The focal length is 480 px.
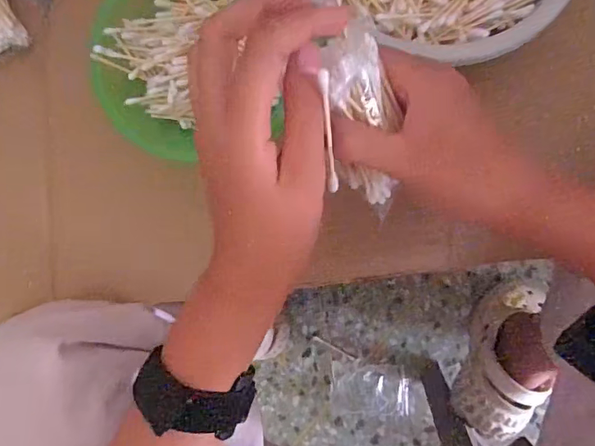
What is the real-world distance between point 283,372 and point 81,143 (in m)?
0.504

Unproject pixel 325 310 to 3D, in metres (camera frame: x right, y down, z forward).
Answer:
(0.046, 0.141, 0.774)

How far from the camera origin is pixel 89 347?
0.288 m

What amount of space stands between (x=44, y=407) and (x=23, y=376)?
0.022m

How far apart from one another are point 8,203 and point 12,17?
15.0 centimetres

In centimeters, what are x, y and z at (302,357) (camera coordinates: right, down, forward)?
(0.9, 21.7, 77.6)

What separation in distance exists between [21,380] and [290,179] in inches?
7.82

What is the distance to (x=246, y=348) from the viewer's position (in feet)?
0.826

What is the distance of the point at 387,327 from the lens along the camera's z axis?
2.526 feet

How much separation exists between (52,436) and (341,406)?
1.783 feet

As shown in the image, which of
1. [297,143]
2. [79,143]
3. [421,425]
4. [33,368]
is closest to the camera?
[297,143]

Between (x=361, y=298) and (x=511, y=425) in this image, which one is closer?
(x=511, y=425)

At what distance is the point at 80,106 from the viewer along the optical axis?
0.402 metres

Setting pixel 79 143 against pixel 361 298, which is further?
pixel 361 298

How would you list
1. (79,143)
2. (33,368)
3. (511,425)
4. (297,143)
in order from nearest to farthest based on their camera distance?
(297,143), (33,368), (79,143), (511,425)

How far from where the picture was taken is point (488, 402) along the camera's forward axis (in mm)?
567

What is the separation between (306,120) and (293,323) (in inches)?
23.81

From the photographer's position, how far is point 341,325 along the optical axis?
30.32 inches

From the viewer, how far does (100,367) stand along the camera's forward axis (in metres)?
0.290

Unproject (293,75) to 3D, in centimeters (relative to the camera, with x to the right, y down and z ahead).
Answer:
(-0.2, -6.6, 21.4)

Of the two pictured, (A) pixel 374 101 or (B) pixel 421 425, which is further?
(B) pixel 421 425

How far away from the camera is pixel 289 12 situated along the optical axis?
0.213 m

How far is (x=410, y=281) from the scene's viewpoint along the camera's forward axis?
771 millimetres
